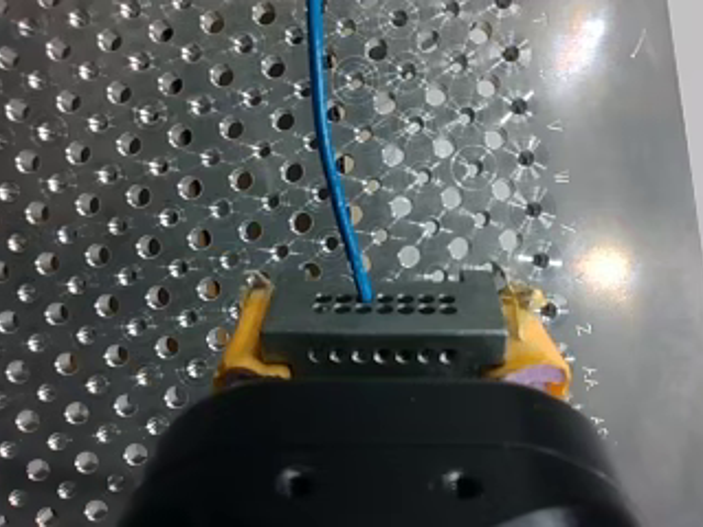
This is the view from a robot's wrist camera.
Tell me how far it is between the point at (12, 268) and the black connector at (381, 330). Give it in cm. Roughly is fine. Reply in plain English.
Close to 22 cm.
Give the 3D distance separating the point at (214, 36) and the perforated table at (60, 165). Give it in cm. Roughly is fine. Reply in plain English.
That's roughly 8 cm.
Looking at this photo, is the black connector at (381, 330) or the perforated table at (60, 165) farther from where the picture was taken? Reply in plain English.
The perforated table is more distant.
